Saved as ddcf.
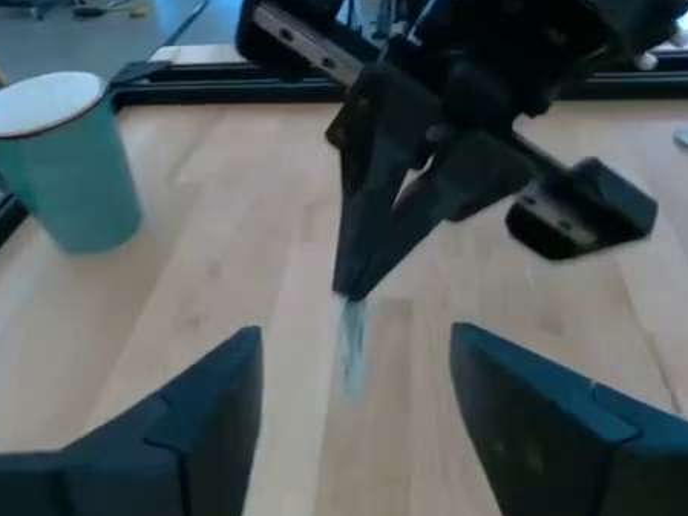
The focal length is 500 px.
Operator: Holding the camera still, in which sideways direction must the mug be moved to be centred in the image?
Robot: Right
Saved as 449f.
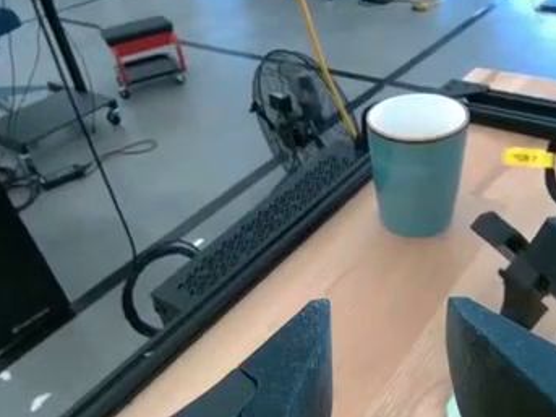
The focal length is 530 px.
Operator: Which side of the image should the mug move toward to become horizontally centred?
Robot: Left
